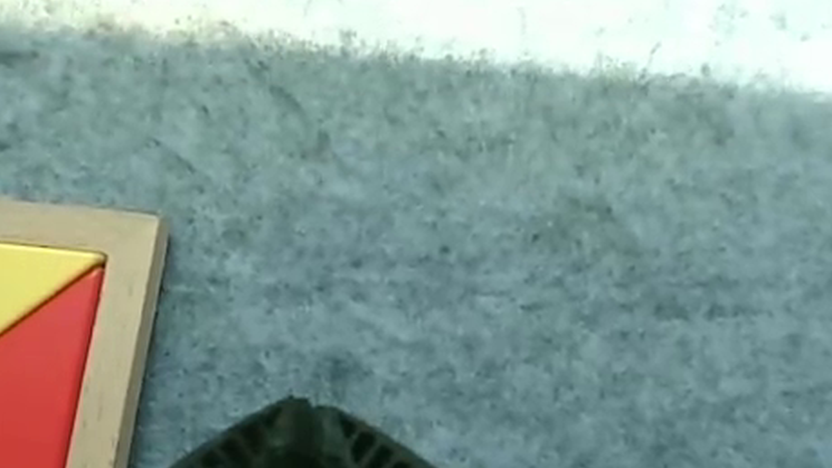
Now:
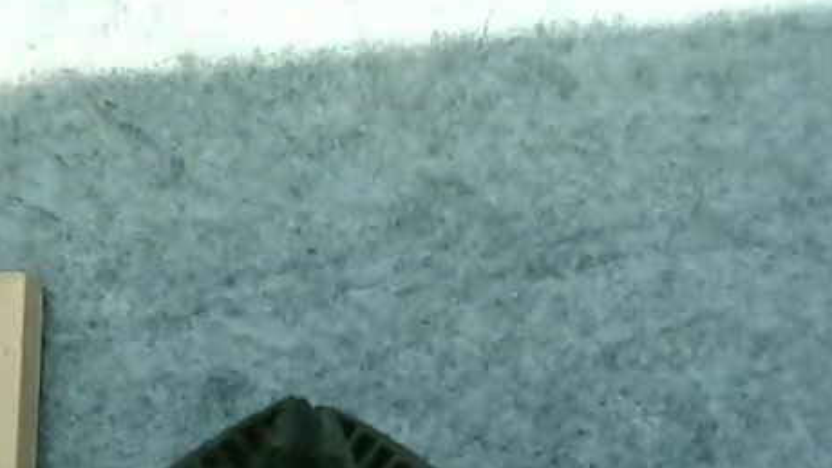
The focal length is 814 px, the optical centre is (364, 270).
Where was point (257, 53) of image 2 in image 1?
[418, 41]
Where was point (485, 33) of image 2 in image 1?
[649, 64]
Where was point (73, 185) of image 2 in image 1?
[214, 138]
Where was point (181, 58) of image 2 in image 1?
[341, 32]
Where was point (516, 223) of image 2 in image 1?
[652, 259]
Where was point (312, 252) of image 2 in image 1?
[445, 249]
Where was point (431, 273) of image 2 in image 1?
[560, 293]
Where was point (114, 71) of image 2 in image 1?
[272, 32]
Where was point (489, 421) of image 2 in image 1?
[597, 451]
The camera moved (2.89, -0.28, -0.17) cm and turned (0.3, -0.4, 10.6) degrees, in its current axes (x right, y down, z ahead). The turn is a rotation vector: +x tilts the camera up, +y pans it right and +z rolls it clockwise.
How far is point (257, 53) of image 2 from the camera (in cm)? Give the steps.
Match in image 1: (418, 41)
Lens distortion: small
Without the rotation = (418, 41) rotated by (-0.3, 0.4, -10.6) degrees = (381, 39)
Disparity in x = 381 - 257 = 124 px
Pixels from centre = 381 - 364 = 17 px
Depth = (focal length × move right - pixels from centre × move ahead) / disparity = (814 × 2.89 - 17 × (-0.17)) / 124 = (2352.46 - (-2.89)) / 124 = 2355.35 / 124 = 19.0 cm
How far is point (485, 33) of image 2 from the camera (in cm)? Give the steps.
Match in image 1: (649, 64)
Lens distortion: small
Without the rotation = (649, 64) rotated by (-0.3, 0.4, -10.6) degrees = (612, 19)
Disparity in x = 612 - 485 = 127 px
Pixels from centre = 612 - 364 = 248 px
Depth = (focal length × move right - pixels from centre × move ahead) / disparity = (814 × 2.89 - 248 × (-0.17)) / 127 = (2352.46 - (-42.16)) / 127 = 2394.62 / 127 = 18.9 cm
